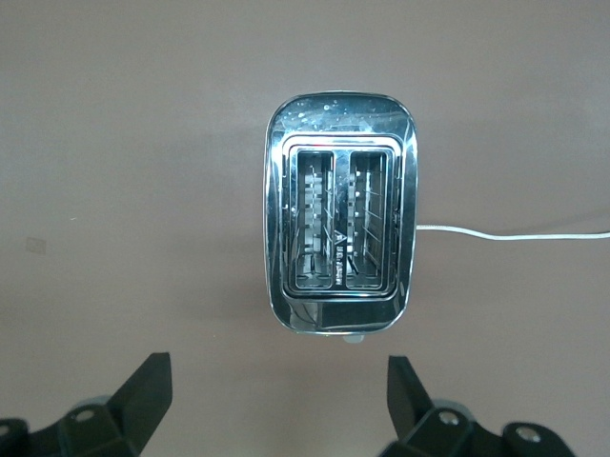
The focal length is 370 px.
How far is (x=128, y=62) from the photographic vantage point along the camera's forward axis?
1.700ft

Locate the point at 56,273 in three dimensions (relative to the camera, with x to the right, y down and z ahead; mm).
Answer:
(-387, 67, 563)

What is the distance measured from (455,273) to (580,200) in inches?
8.58

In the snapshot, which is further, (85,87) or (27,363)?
(27,363)

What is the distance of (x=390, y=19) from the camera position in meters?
0.51

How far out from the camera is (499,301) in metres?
0.58

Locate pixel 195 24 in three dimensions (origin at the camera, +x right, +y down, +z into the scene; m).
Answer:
(-0.156, -0.288, 0.512)

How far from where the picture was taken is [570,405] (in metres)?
0.61

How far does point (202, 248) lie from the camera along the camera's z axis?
1.838ft

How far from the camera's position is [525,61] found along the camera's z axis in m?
0.52

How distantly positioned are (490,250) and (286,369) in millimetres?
371

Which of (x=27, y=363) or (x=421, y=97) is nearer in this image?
(x=421, y=97)

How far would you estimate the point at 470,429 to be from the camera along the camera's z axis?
100 mm

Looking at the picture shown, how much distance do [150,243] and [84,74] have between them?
0.26 m

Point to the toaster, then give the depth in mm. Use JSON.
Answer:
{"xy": [340, 219], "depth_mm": 374}

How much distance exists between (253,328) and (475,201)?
39.4 centimetres

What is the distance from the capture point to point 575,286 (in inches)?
22.62

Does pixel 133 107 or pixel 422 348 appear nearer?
pixel 133 107
